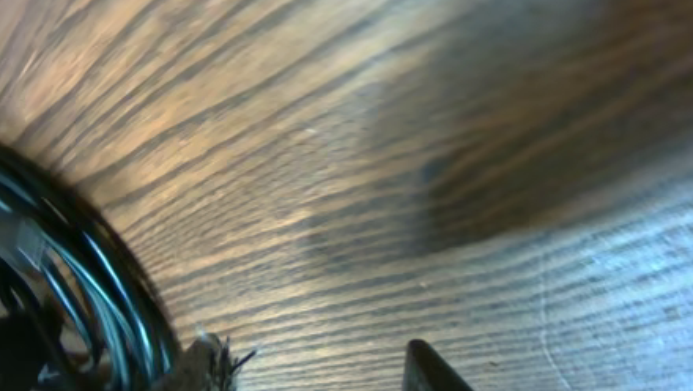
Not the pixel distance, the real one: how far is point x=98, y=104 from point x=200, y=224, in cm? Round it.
4 centimetres
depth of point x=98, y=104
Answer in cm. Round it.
13 centimetres
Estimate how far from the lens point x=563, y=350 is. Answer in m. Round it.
0.11 metres
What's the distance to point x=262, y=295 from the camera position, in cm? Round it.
14 centimetres
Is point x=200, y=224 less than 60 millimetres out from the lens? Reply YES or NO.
NO
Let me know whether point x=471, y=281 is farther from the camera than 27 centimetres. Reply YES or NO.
NO
